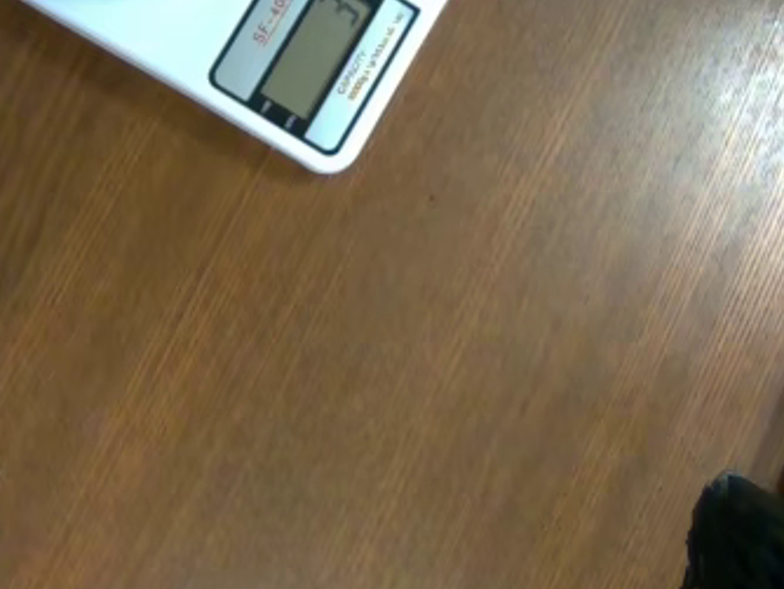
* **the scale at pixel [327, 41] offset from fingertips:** 0.008 m to the left, 0.013 m up, 0.221 m forward
